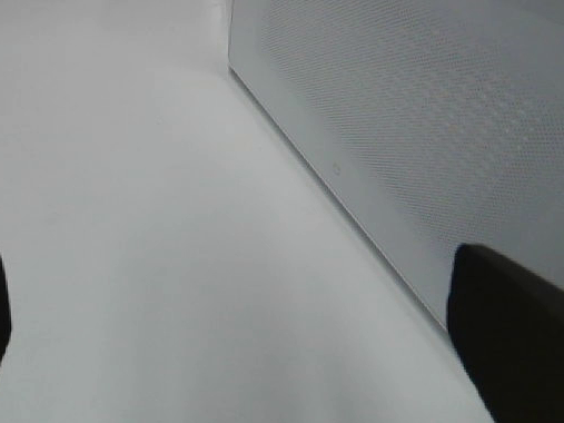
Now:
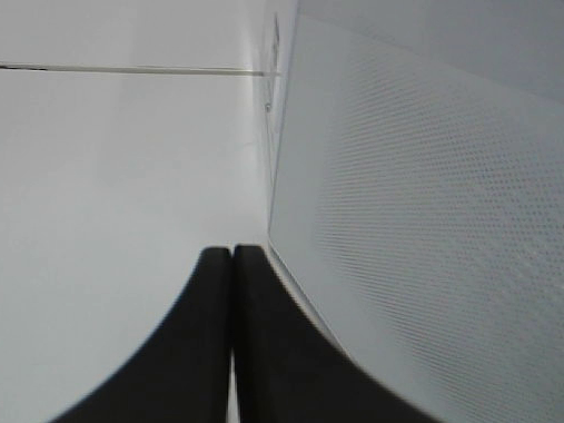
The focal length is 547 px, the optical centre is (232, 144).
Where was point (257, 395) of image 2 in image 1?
on the gripper
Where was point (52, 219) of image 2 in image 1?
[68, 49]
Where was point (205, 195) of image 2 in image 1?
[181, 37]
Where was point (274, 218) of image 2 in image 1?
[229, 37]
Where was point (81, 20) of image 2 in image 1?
out of view
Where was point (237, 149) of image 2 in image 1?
[205, 8]
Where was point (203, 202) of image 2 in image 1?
[179, 41]
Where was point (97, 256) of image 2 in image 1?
[103, 72]
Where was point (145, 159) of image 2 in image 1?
[134, 12]
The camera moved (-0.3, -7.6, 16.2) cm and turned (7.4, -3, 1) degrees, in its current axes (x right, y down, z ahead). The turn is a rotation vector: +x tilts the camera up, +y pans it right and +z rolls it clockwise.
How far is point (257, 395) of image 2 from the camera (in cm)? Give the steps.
Match in image 1: it moves with the camera, so can't triangulate
Estimated depth ≈ 6.9 cm
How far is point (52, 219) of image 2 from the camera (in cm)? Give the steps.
Match in image 1: (68, 49)
Lens distortion: small
With the camera's turn undone = (68, 49) rotated by (-7.4, 3, -1) degrees = (100, 124)
Parallax in y = 124 − 219 = -95 px
Pixels from centre = 124 − 144 = -20 px
Depth = (focal length × move down − pixels from centre × move ahead) / parallax = (547 × (-7.6) − (-20) × 16.2) / (-95) = (-4157.2 − (-324)) / (-95) = -3833.2 / (-95) = 40.3 cm
